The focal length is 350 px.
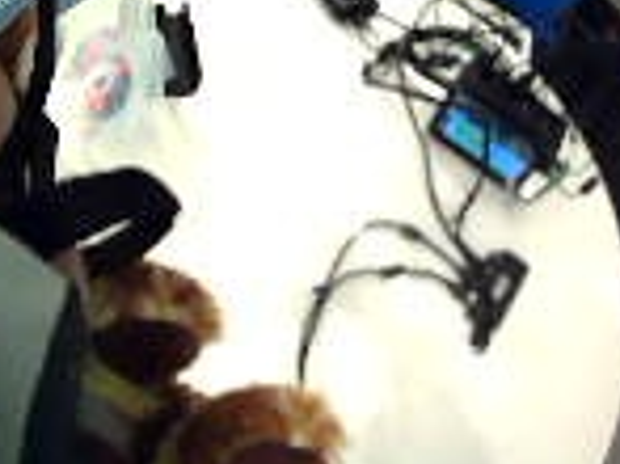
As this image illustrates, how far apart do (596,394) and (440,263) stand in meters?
0.262

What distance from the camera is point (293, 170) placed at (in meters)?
0.351

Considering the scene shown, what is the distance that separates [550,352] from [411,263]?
19.0 cm

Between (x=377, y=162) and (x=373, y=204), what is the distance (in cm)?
4.7

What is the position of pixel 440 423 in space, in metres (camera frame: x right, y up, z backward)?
(0.114, -0.192, -0.289)

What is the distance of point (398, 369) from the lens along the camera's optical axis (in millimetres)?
305

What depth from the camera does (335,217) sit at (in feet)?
1.117

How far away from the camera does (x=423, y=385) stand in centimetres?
30.0

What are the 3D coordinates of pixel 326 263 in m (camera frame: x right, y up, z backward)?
(0.015, -0.030, -0.329)

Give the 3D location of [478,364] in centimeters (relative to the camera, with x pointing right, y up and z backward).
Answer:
(15.9, -13.9, -30.3)

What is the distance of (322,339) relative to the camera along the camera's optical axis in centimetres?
31.3

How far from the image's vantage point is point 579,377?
289mm

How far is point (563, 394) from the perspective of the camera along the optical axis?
0.938 ft

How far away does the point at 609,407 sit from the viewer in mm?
276

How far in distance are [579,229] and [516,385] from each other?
0.692 feet

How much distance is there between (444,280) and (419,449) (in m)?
0.172

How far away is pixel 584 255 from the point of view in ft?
1.079

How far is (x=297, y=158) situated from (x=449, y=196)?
0.551 ft
